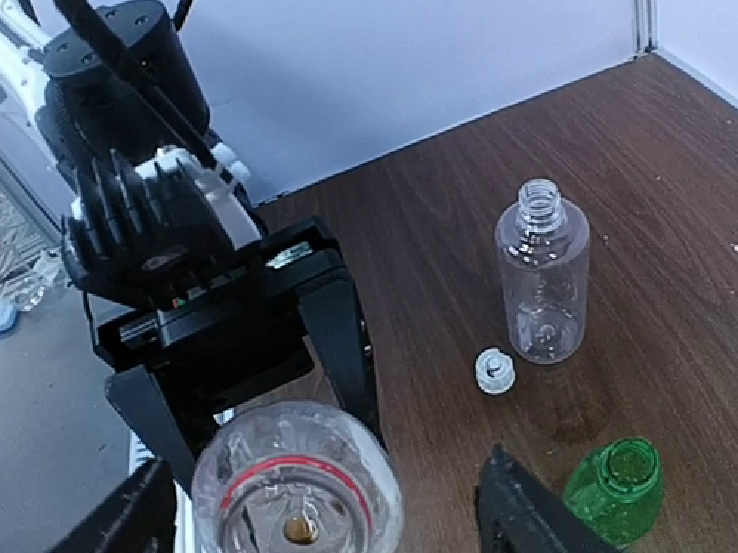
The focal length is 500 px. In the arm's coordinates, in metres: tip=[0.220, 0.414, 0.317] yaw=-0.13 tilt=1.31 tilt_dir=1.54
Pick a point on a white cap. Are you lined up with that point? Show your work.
White cap: pixel (494, 365)
Where the gripper would land, going straight down: (359, 515)
Error right in the image ~ 0.049 m
Error up in the image ~ 0.183 m
Image right, in the arm's axes = (cos(yaw), sin(yaw)) = (cos(-0.13), sin(-0.13)) = (0.992, -0.130)
Image up, in the arm's axes = (-sin(yaw), cos(yaw)) = (0.130, 0.992)
Move = error right * image right + error up * image up = 0.049 * (0.992, -0.130) + 0.183 * (0.130, 0.992) = (0.072, 0.175) m
New position = tip + move = (0.220, 0.414) + (0.072, 0.175) = (0.292, 0.589) m
Length of the move = sqrt(0.072**2 + 0.175**2) = 0.189 m
Lined up (within 0.02 m)? 0.189 >= 0.02, so no
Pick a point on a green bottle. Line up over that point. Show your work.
Green bottle: pixel (615, 487)
Where the gripper would land, going straight down: (359, 515)
Error right in the image ~ 0.088 m
Error up in the image ~ 0.025 m
Image right, in the arm's axes = (cos(yaw), sin(yaw)) = (cos(-0.13), sin(-0.13)) = (0.992, -0.130)
Image up, in the arm's axes = (-sin(yaw), cos(yaw)) = (0.130, 0.992)
Move = error right * image right + error up * image up = 0.088 * (0.992, -0.130) + 0.025 * (0.130, 0.992) = (0.091, 0.013) m
New position = tip + move = (0.220, 0.414) + (0.091, 0.013) = (0.311, 0.427) m
Length of the move = sqrt(0.091**2 + 0.013**2) = 0.092 m
Lined up before the move (within 0.02 m)? 0.092 >= 0.02, so no
